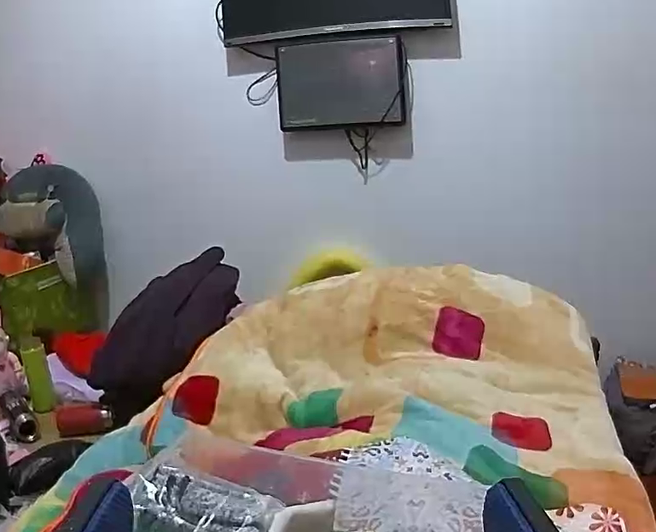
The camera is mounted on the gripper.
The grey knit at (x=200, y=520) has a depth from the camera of 0.27 metres.
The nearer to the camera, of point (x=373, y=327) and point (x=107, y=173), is point (x=373, y=327).
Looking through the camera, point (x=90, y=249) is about 1.80 metres away.
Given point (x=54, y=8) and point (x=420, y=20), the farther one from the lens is point (x=54, y=8).
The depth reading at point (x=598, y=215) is 1.55 metres.
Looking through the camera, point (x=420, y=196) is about 1.67 metres away.
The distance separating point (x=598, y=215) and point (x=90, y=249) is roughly 1.75 metres.
